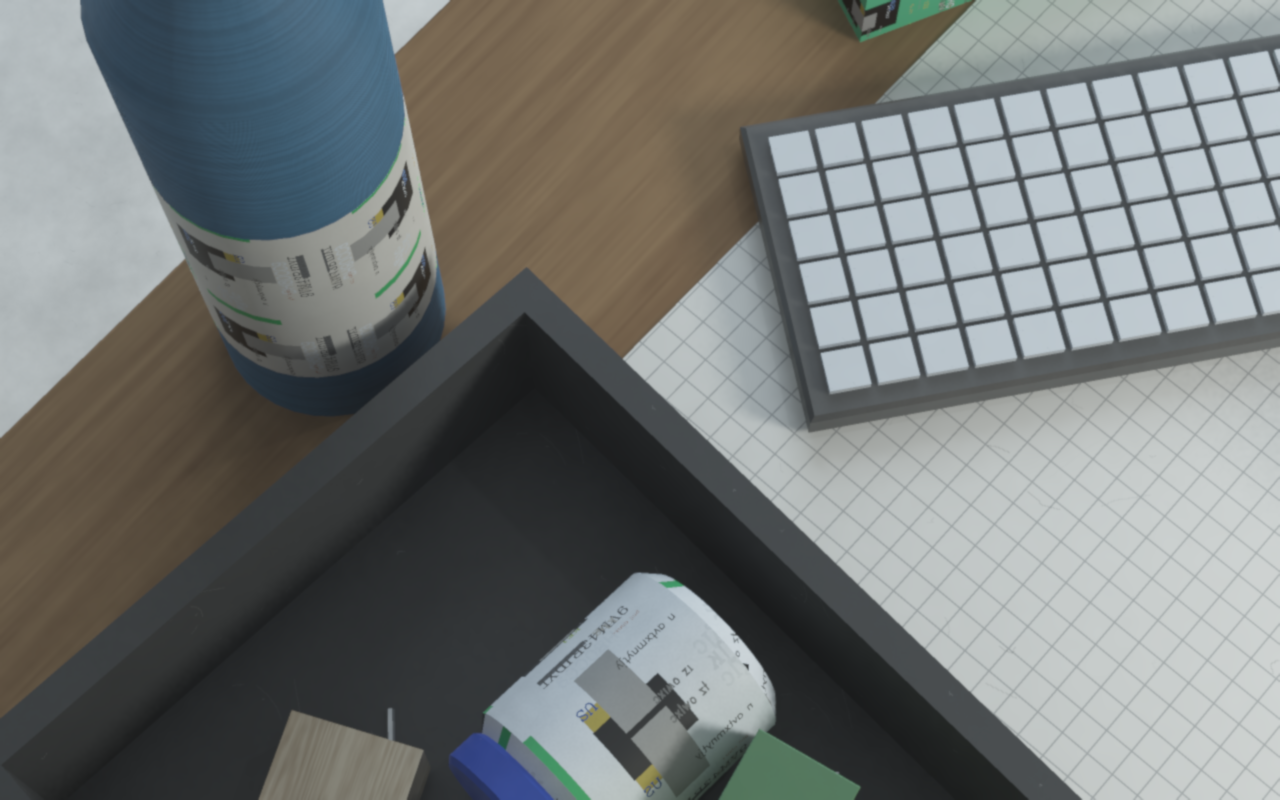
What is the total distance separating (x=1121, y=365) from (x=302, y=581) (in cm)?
32.1

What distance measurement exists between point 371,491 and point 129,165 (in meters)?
1.130

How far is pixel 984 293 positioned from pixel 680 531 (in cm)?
15.0

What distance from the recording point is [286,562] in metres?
0.785

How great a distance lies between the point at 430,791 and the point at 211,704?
8.7 cm

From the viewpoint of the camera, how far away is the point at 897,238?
0.857 meters

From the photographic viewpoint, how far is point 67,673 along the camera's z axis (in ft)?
2.409

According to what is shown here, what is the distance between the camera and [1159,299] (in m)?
0.847

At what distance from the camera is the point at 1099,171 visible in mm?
868

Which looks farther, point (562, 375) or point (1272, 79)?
point (1272, 79)

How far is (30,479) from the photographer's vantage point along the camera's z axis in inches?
33.09

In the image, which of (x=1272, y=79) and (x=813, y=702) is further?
(x=1272, y=79)

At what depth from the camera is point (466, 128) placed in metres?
0.896

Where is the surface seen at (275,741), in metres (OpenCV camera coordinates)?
(-0.132, 0.124, 0.798)

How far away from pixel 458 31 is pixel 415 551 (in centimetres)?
22.8

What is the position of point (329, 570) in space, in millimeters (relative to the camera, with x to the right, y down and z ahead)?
(-116, 64, 822)

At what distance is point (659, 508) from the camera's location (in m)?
0.829

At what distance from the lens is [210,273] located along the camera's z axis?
74.7 cm

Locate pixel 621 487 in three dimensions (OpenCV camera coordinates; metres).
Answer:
(-0.007, 0.033, 0.834)

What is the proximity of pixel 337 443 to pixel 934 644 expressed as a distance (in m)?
0.233
